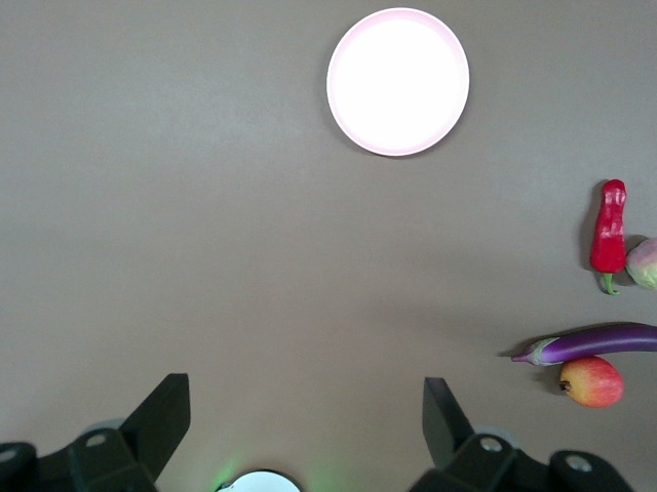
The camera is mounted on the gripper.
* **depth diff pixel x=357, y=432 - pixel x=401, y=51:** 11.3cm
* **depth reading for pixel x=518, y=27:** 55.6cm
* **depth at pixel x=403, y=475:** 68.7cm
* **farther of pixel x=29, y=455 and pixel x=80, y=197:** pixel x=80, y=197
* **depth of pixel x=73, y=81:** 60.5cm
